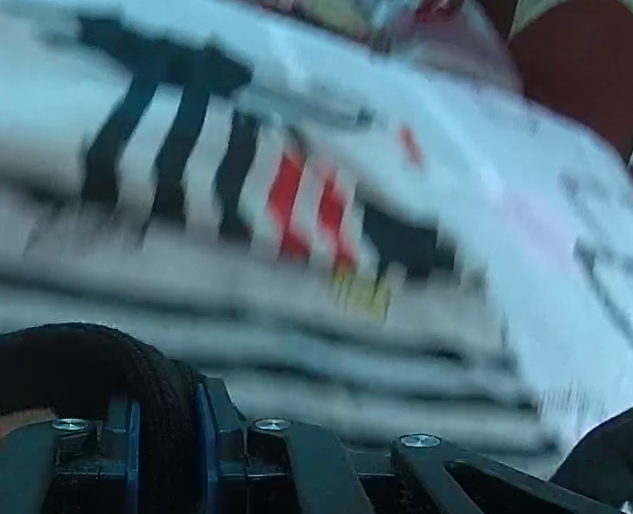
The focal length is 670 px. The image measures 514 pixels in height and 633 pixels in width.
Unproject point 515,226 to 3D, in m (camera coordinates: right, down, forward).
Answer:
(0.212, -0.030, 0.687)

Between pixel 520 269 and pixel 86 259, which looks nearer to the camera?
pixel 86 259

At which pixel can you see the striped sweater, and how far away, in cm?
(133, 189), 33.2 cm

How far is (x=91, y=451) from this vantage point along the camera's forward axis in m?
0.101

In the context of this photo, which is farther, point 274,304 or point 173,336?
point 274,304

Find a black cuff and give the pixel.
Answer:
(76, 357)

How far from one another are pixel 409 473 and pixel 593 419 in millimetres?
460

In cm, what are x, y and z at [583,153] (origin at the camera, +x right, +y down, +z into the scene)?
(44.5, -16.3, 103.4)

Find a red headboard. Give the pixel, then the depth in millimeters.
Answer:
(581, 62), 1957 millimeters

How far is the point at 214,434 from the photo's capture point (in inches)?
4.30

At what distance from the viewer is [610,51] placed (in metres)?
1.864

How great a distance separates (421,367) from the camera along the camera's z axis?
404mm

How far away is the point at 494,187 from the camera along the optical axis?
2.426 ft

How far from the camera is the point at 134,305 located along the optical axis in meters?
0.306

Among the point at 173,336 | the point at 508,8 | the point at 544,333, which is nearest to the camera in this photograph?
the point at 173,336

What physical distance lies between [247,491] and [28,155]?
0.836 feet

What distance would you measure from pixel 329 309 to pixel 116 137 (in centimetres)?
16.0

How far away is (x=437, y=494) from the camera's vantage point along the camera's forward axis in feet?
0.275

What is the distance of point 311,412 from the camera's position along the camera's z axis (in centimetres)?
32.2

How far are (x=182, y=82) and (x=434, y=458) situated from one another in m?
0.453
